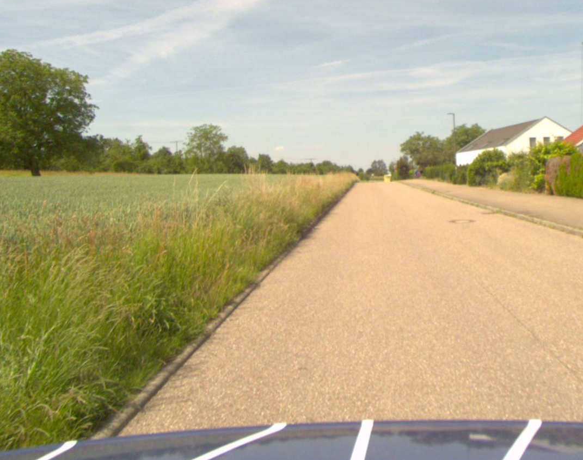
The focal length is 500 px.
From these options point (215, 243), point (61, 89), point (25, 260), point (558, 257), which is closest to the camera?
point (25, 260)

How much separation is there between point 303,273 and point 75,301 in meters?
4.97

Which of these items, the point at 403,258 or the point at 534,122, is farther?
the point at 534,122

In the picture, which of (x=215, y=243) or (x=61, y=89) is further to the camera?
(x=61, y=89)

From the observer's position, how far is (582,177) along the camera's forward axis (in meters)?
16.8

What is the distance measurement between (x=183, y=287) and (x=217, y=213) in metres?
3.32

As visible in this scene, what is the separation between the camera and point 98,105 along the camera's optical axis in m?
66.8

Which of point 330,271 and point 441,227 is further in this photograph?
point 441,227

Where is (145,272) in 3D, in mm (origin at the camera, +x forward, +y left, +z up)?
(5576, 1454, -416)

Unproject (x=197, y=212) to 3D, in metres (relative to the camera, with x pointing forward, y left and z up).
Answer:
(9.31, 1.58, 0.36)

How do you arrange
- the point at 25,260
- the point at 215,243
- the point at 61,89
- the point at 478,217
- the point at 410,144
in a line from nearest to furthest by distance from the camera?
the point at 25,260 → the point at 215,243 → the point at 478,217 → the point at 61,89 → the point at 410,144

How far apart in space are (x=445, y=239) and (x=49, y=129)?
2444 inches

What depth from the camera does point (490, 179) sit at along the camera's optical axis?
103 ft

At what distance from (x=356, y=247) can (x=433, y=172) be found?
50.1 meters

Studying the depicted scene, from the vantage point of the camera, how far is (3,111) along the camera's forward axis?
5979 centimetres

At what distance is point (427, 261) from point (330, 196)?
13274 mm

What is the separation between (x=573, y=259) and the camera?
808 cm

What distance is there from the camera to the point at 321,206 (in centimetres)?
1776

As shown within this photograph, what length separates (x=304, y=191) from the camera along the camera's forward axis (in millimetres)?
16680

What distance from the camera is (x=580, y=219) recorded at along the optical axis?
12.3m

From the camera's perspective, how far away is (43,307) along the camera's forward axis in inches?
157

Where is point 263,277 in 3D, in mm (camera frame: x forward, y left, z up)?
(8023, 342, -711)

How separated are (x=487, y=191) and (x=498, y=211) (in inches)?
495
